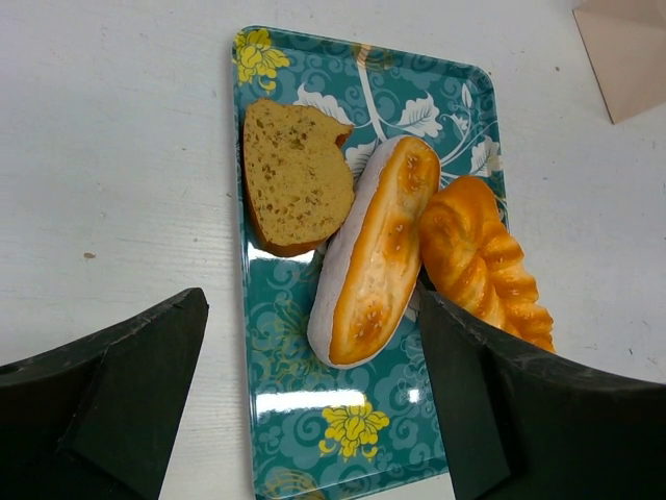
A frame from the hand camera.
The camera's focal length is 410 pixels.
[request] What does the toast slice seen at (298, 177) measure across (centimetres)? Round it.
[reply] 9 centimetres
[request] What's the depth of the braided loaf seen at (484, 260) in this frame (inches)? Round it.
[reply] 13 inches
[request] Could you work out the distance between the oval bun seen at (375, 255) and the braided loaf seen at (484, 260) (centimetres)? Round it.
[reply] 9 centimetres
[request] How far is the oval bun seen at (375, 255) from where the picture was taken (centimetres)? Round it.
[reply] 31 centimetres
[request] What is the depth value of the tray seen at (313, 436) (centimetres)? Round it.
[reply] 32 centimetres
